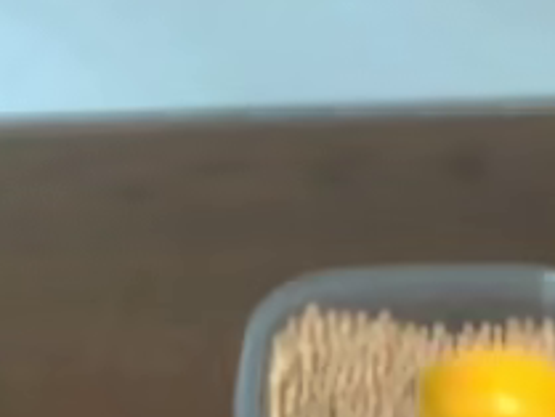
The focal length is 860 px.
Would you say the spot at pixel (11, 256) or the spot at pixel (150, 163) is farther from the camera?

the spot at pixel (150, 163)

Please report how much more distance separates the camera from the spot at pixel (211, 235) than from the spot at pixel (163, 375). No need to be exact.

10 centimeters

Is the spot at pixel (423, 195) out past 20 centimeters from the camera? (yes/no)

yes

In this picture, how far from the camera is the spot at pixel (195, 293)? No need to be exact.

49 centimeters

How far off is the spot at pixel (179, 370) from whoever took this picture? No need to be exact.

44 centimeters

